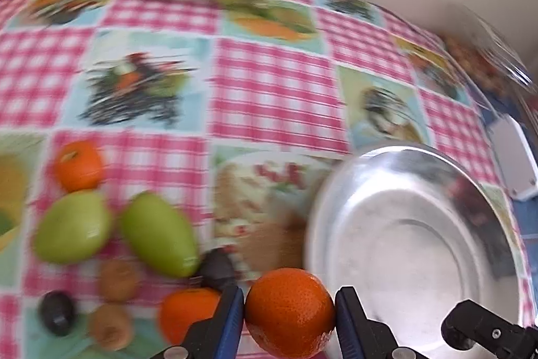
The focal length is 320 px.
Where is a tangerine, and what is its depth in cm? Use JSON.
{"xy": [290, 310], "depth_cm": 10.4}
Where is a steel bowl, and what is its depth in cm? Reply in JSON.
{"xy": [403, 227], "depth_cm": 26.6}
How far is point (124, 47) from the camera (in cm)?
23.9
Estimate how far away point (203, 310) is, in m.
0.15
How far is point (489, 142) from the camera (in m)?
0.39
